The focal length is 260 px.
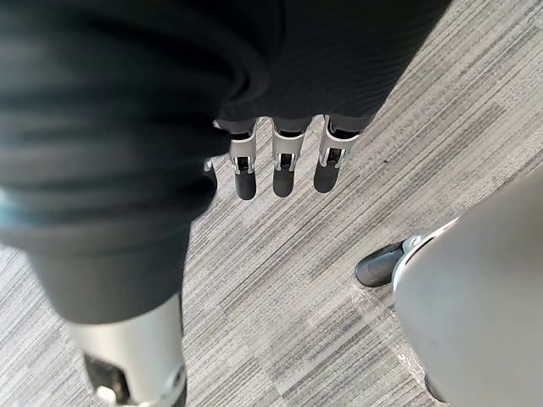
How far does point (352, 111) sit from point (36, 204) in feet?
0.291

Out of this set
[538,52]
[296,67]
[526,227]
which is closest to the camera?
[296,67]

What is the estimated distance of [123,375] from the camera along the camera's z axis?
0.065 meters

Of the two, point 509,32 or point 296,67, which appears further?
point 509,32

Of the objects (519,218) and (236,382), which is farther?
(236,382)

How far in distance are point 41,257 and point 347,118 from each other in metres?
0.113

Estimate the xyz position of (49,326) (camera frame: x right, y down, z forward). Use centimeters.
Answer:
(-68.5, 36.0, 80.8)

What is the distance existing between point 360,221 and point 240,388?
1.573 ft

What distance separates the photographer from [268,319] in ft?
1.975

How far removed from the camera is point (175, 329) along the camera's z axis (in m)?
0.071

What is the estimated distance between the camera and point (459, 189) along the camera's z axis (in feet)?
1.714

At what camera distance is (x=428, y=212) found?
20.97 inches

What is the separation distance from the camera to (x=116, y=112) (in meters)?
0.043

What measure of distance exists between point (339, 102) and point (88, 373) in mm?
106

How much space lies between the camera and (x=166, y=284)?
0.205ft

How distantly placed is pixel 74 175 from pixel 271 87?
0.049 m

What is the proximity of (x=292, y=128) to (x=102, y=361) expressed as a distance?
4.80 inches

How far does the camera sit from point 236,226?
2.125 ft

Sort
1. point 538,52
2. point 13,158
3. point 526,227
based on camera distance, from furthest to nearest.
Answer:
point 538,52 → point 526,227 → point 13,158

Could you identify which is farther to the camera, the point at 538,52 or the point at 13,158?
the point at 538,52

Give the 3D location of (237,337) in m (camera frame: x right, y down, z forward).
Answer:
(-0.068, 0.300, 0.620)

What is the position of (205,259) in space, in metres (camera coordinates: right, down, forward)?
(-0.154, 0.118, 0.665)

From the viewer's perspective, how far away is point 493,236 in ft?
0.532
